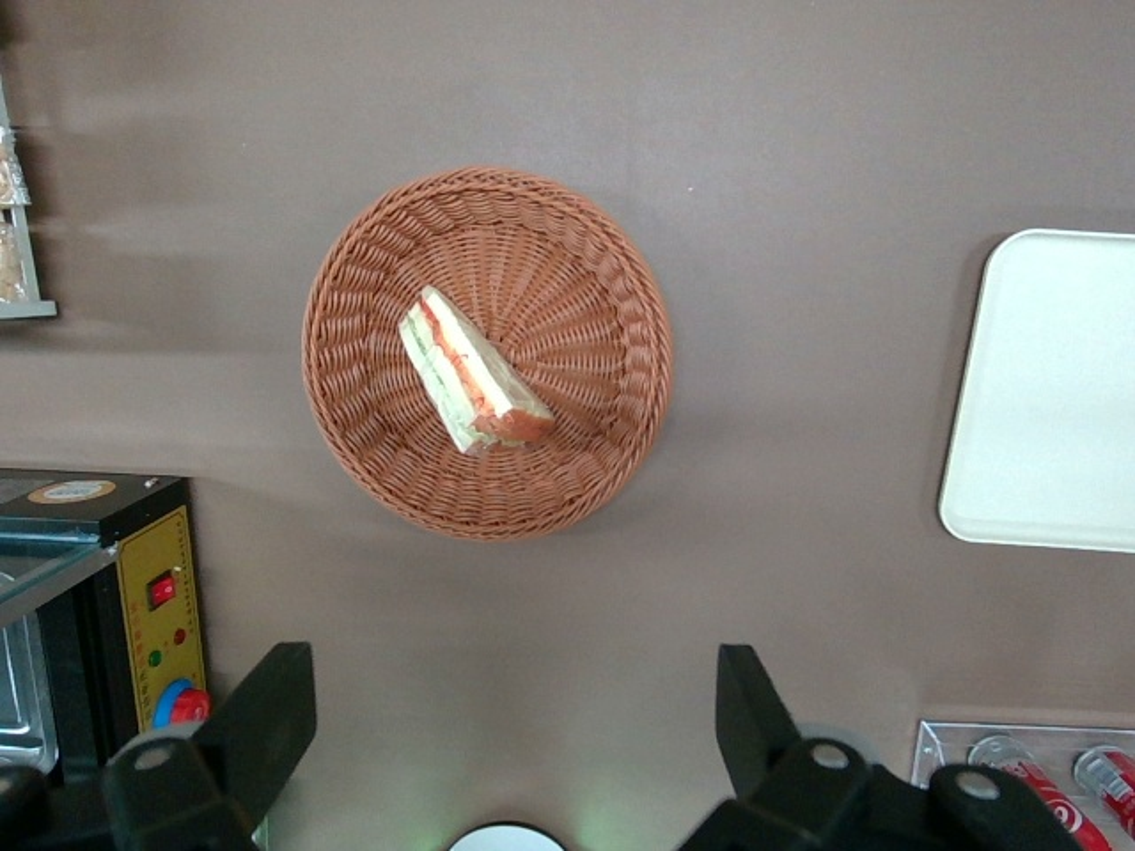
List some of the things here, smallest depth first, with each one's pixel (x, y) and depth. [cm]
1. wrapped sandwich: [483, 403], 48.0 cm
2. black yellow toaster oven: [101, 640], 53.3 cm
3. brown wicker basket: [536, 265], 56.2 cm
4. clear plastic food package: [13, 288], 56.9 cm
5. gray metal rack: [34, 305], 57.8 cm
6. white rectangular tray: [1043, 445], 58.6 cm

